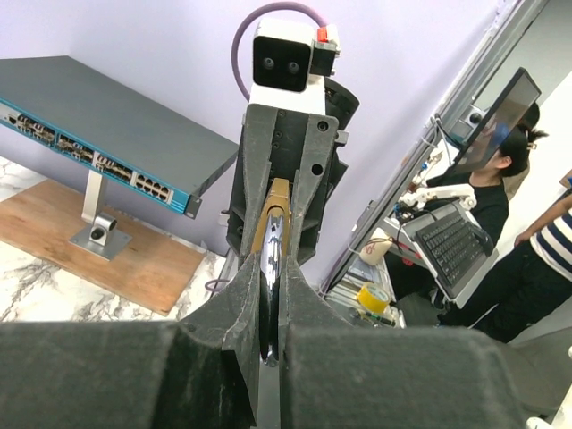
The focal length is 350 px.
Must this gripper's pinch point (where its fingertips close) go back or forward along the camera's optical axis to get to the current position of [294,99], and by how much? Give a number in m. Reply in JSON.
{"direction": "forward", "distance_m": 0.111}

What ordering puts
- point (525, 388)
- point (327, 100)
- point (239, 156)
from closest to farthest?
point (239, 156)
point (327, 100)
point (525, 388)

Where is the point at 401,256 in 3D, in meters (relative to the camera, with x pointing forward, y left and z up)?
(1.483, -0.481, -0.162)

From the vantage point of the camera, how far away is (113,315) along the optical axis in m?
0.682

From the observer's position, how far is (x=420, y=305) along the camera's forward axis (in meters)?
2.806

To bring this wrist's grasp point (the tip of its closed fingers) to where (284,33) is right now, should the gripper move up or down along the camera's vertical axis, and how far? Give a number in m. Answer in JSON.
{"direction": "up", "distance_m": 0.145}

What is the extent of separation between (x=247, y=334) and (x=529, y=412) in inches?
87.83

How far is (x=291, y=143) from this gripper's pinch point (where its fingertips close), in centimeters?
12.6

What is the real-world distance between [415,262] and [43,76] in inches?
53.95

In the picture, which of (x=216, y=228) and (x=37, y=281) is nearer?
(x=37, y=281)

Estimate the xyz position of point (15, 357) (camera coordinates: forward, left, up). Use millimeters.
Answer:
(32, 26, -13)

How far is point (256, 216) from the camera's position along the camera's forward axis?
20.6 centimetres

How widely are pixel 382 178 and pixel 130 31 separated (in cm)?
65.7

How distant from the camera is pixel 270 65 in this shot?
0.249 m

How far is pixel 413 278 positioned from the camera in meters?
1.604

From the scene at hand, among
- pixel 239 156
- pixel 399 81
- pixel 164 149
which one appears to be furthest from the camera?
pixel 399 81

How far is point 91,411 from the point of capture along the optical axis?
3.0cm

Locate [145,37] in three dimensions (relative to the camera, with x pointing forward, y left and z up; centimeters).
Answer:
(74.8, 30.9, 39.0)

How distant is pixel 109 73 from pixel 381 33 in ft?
1.987

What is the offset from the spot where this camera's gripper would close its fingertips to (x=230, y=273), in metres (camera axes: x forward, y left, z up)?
(0.781, 0.148, -0.125)

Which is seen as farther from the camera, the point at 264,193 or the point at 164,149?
the point at 164,149

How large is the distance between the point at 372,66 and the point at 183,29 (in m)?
0.406

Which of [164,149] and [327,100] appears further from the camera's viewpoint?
[164,149]

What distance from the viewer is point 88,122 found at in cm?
59.4

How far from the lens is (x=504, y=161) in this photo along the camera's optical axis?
4.797 feet

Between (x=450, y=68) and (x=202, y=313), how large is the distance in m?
0.813

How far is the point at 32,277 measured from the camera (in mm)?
668
